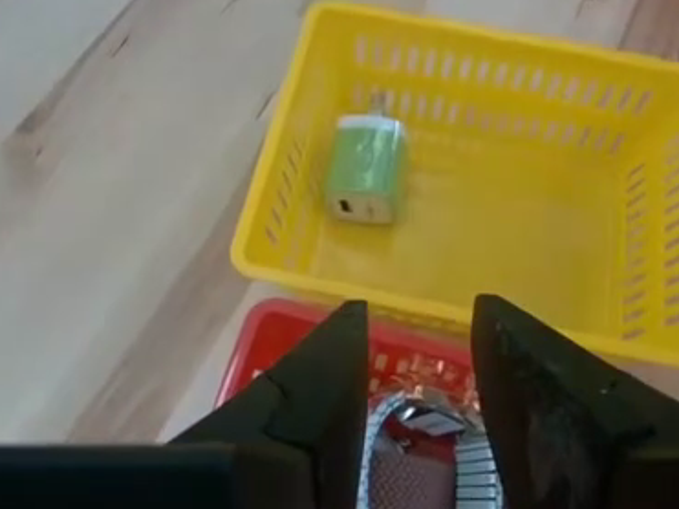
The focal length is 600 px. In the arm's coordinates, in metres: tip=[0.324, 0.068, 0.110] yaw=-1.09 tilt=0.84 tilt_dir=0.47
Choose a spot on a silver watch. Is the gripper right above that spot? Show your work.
Silver watch: at (412, 447)
Where the gripper would land: (401, 411)
Error right in the image ≈ 0.004 m
Error up in the image ≈ -0.009 m
Image right, in the arm's axes = (cos(yaw), sin(yaw)) = (cos(-1.09), sin(-1.09)) = (0.462, -0.887)
Image up, in the arm's axes = (-sin(yaw), cos(yaw)) = (0.887, 0.462)
Move = error right × image right + error up × image up = 0.004 × (0.462, -0.887) + (-0.009) × (0.887, 0.462) = (-0.006, -0.008) m
New position = tip + move = (0.324, 0.068) + (-0.006, -0.008) = (0.318, 0.060) m
Length of the move = √((-0.006)² + (-0.008)²) = 0.010 m
Lined up (within 0.02 m)? 0.010 < 0.02, so yes
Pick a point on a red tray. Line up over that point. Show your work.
Red tray: at (271, 332)
Where the gripper would land: (401, 411)
Error right in the image ≈ -0.039 m
Error up in the image ≈ 0.018 m
Image right, in the arm's axes = (cos(yaw), sin(yaw)) = (cos(-1.09), sin(-1.09)) = (0.462, -0.887)
Image up, in the arm's axes = (-sin(yaw), cos(yaw)) = (0.887, 0.462)
Move = error right × image right + error up × image up = -0.039 × (0.462, -0.887) + 0.018 × (0.887, 0.462) = (-0.002, 0.043) m
New position = tip + move = (0.324, 0.068) + (-0.002, 0.043) = (0.322, 0.111) m
Length of the move = √((-0.002)² + 0.043²) = 0.043 m
Lined up to begin with (within 0.02 m)? 0.043 ≥ 0.02, so no
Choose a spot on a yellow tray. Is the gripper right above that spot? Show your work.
Yellow tray: at (676, 216)
Where the gripper would land: (401, 411)
Error right in the image ≈ 0.099 m
Error up in the image ≈ 0.066 m
Image right, in the arm's axes = (cos(yaw), sin(yaw)) = (cos(-1.09), sin(-1.09)) = (0.462, -0.887)
Image up, in the arm's axes = (-sin(yaw), cos(yaw)) = (0.887, 0.462)
Move = error right × image right + error up × image up = 0.099 × (0.462, -0.887) + 0.066 × (0.887, 0.462) = (0.104, -0.057) m
New position = tip + move = (0.324, 0.068) + (0.104, -0.057) = (0.428, 0.011) m
Length of the move = √(0.104² + (-0.057)²) = 0.119 m
Lined up (within 0.02 m)? 0.119 ≥ 0.02, so no
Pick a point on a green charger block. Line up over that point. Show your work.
Green charger block: at (366, 171)
Where the gripper would land: (401, 411)
Error right in the image ≈ -0.011 m
Error up in the image ≈ 0.087 m
Image right, in the arm's axes = (cos(yaw), sin(yaw)) = (cos(-1.09), sin(-1.09)) = (0.462, -0.887)
Image up, in the arm's axes = (-sin(yaw), cos(yaw)) = (0.887, 0.462)
Move = error right × image right + error up × image up = -0.011 × (0.462, -0.887) + 0.087 × (0.887, 0.462) = (0.072, 0.050) m
New position = tip + move = (0.324, 0.068) + (0.072, 0.050) = (0.396, 0.118) m
Length of the move = √(0.072² + 0.050²) = 0.088 m
Lined up to begin with (within 0.02 m)? 0.088 ≥ 0.02, so no
